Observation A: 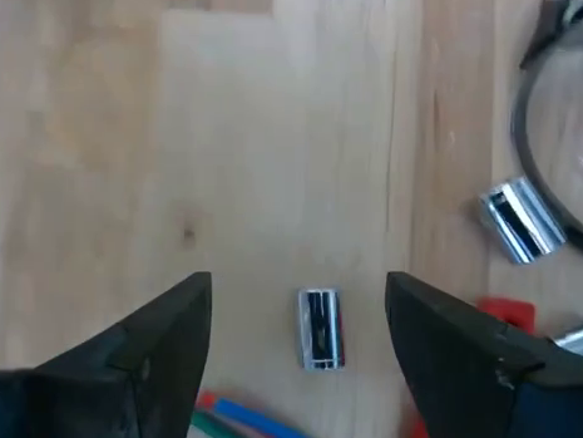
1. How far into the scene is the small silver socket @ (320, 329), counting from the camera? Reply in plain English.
The camera sees the small silver socket @ (320, 329) at a depth of 0.143m.
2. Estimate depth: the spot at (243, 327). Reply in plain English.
From the lens, the spot at (243, 327) is about 0.144m away.
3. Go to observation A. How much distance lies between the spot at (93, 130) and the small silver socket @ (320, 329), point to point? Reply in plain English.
Going straight from the spot at (93, 130) to the small silver socket @ (320, 329) covers 0.112m.
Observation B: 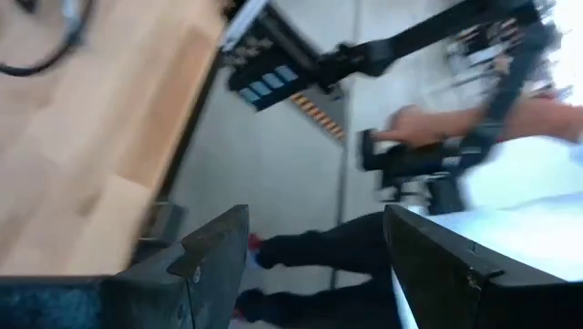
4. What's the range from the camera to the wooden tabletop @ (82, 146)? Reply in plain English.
The camera is separated from the wooden tabletop @ (82, 146) by 0.316m.
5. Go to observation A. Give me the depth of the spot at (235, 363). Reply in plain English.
From the lens, the spot at (235, 363) is about 0.143m away.
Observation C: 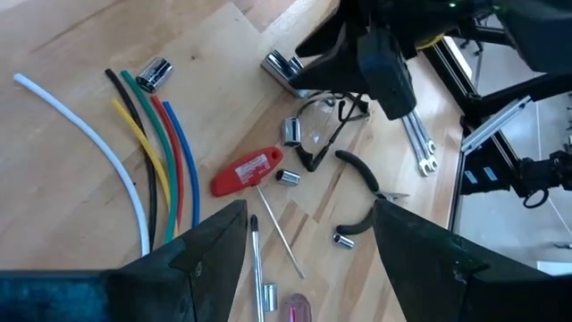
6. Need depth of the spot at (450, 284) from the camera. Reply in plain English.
In this image, the depth of the spot at (450, 284) is roughly 0.064m.
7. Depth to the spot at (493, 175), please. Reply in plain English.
Measured from the camera, the spot at (493, 175) is 0.689m away.
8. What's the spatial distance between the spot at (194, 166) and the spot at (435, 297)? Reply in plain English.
The vector from the spot at (194, 166) to the spot at (435, 297) has a length of 0.200m.
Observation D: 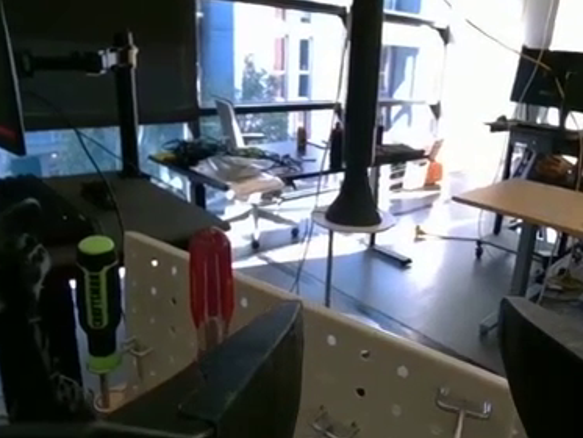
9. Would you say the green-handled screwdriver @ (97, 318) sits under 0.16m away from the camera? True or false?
False
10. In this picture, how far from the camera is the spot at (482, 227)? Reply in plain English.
The camera is separated from the spot at (482, 227) by 3.749m.
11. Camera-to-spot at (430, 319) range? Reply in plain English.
The spot at (430, 319) lies at roughly 2.667m from the camera.
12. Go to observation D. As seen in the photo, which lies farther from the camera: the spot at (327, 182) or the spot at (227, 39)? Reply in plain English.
Of the spot at (327, 182) and the spot at (227, 39), the one with the larger depth is the spot at (227, 39).
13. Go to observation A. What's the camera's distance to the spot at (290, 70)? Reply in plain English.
The distance from the camera to the spot at (290, 70) is 0.156m.
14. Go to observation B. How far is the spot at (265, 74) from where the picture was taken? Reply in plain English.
The spot at (265, 74) has a depth from the camera of 0.661m.
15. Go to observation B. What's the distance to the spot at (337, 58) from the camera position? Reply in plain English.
The z-distance from the camera to the spot at (337, 58) is 0.634m.
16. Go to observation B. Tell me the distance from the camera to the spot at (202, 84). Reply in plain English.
In camera coordinates, the spot at (202, 84) has a depth of 0.451m.
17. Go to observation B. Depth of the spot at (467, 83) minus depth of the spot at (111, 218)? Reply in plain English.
Relative to the camera, the spot at (467, 83) is deeper than the spot at (111, 218) by 4.699m.
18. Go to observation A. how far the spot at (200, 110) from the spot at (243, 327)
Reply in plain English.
distance from the spot at (200, 110) to the spot at (243, 327) is roughly 0.083m
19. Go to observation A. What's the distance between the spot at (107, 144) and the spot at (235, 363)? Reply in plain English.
The spot at (235, 363) lies at a distance from the spot at (107, 144) of about 0.094m.
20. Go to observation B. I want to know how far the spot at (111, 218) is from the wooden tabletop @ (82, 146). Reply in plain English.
From the spot at (111, 218) to the wooden tabletop @ (82, 146) it is 0.085m.
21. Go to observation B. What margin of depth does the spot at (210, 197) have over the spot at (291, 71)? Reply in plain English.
The distance from the camera to the spot at (210, 197) exceeds that to the spot at (291, 71) by 0.677m.
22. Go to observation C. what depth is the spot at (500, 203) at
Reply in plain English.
Relative to the camera, the spot at (500, 203) sits at a depth of 2.790m.
